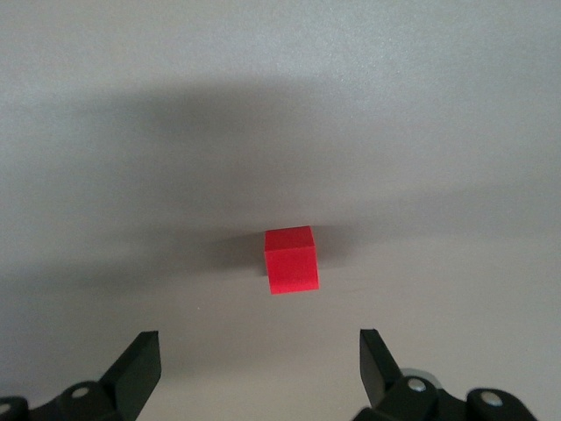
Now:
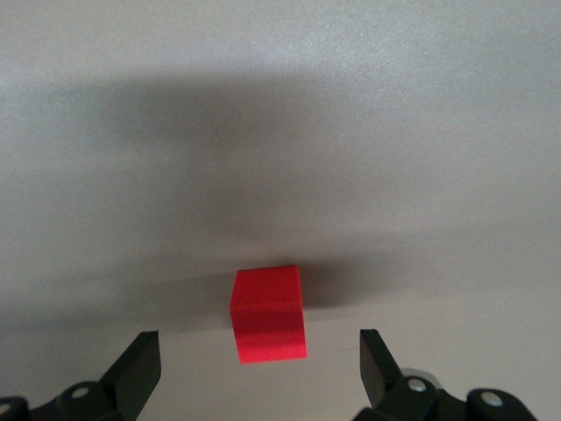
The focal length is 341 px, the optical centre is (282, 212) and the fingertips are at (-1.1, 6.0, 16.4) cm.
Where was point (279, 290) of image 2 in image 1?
[298, 241]
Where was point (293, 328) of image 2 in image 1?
[309, 267]
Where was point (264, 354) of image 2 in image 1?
[289, 287]
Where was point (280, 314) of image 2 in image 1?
[300, 257]
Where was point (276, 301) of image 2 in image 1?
[297, 247]
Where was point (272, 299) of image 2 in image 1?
[294, 246]
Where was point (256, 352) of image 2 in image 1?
[284, 285]
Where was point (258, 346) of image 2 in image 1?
[285, 280]
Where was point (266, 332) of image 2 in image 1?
[291, 270]
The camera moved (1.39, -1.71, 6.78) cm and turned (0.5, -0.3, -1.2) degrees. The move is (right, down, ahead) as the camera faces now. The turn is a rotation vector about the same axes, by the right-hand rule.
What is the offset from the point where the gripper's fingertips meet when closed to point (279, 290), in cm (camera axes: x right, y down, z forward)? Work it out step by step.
Match in image 1: (298, 241)
Lens distortion: small
Corrected for the turn = (298, 241) rotated by (-0.5, 0.3, 1.2) degrees = (299, 244)
Parallax in y = 244 − 290 = -46 px
Pixels from centre = 244 − 212 = 32 px
Depth = (focal length × move down − pixels from centre × move ahead) / parallax = (341 × (-1.71) − 32 × 6.78) / (-46) = (-583.11 − 216.96) / (-46) = -800.07 / (-46) = 17.4 cm
Right of the camera = (x − centre x) × depth / focal length = (279 − 282) × 17.4 / 341 = -0.2 cm
Down from the camera = (y − centre y) × depth / focal length = (290 − 212) × 17.4 / 341 = 4.0 cm
Offset = (right, down, depth) − fingertips = (-0.2, 4.0, 17.4) − (-1.1, 6.0, 16.4) = (0.9, -2.0, 1.0) cm
Would closing now pinch that exact spot? no
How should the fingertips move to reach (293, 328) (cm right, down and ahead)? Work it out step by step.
Match in image 1: (309, 267)
Lens distortion: small
Corrected for the turn = (309, 267) rotated by (-0.5, 0.3, 1.2) degrees = (310, 271)
Parallax in y = 271 − 328 = -57 px
Pixels from centre = 271 − 212 = 59 px
Depth = (focal length × move down − pixels from centre × move ahead) / parallax = (341 × (-1.71) − 59 × 6.78) / (-57) = (-583.11 − 400.02) / (-57) = -983.13 / (-57) = 17.2 cm
Right of the camera = (x − centre x) × depth / focal length = (293 − 282) × 17.2 / 341 = 0.6 cm
Down from the camera = (y − centre y) × depth / focal length = (328 − 212) × 17.2 / 341 = 5.9 cm
Offset = (right, down, depth) − fingertips = (0.6, 5.9, 17.2) − (-1.1, 6.0, 16.4) = (1.7, -0.1, 0.8) cm
Would closing now pinch that exact spot? maybe
